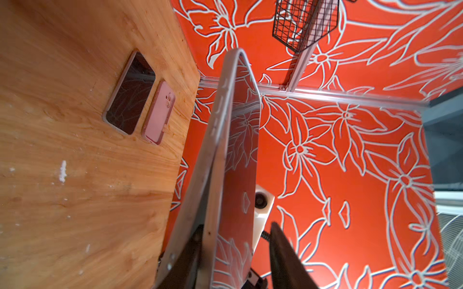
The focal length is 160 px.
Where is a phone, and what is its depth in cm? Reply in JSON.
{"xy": [124, 108], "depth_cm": 30.4}
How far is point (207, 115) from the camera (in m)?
0.73
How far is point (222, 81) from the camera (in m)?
0.09
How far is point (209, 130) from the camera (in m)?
0.08
